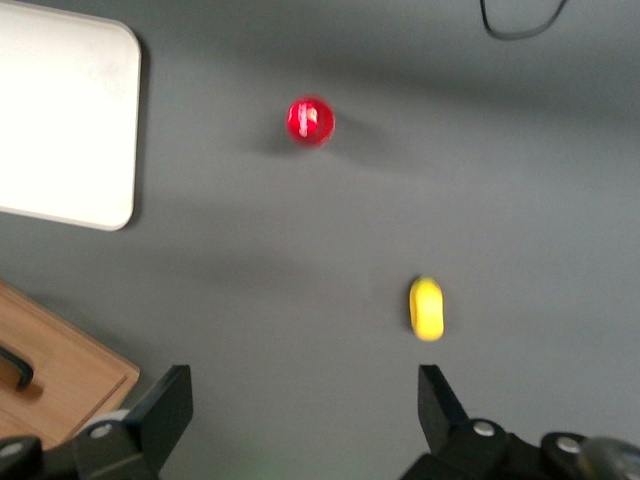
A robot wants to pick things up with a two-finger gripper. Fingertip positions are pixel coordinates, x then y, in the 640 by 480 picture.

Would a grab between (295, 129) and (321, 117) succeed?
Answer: No

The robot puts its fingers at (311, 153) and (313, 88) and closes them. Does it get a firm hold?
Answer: Yes

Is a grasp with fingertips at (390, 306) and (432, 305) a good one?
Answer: No

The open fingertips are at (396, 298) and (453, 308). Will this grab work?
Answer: Yes

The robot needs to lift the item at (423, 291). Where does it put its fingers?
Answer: [[403, 307], [445, 304]]

